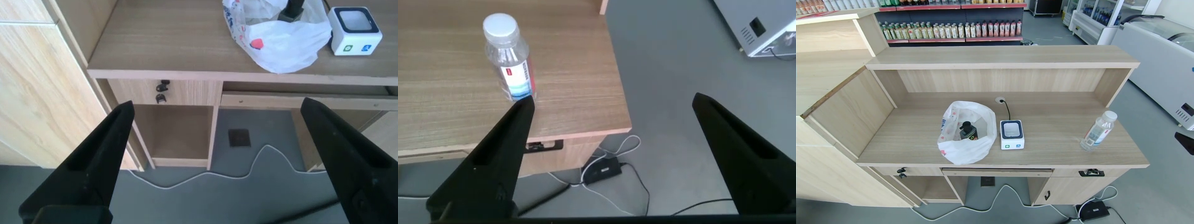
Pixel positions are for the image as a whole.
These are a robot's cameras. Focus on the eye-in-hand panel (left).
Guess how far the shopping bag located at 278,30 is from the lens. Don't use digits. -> Sixteen inches.
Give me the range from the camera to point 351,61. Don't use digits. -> Twenty inches.
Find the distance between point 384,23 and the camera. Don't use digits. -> Twenty-four inches.
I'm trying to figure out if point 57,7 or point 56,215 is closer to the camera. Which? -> Point 56,215.
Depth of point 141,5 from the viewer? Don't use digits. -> Twenty-five inches.
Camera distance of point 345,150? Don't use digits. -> Four inches.
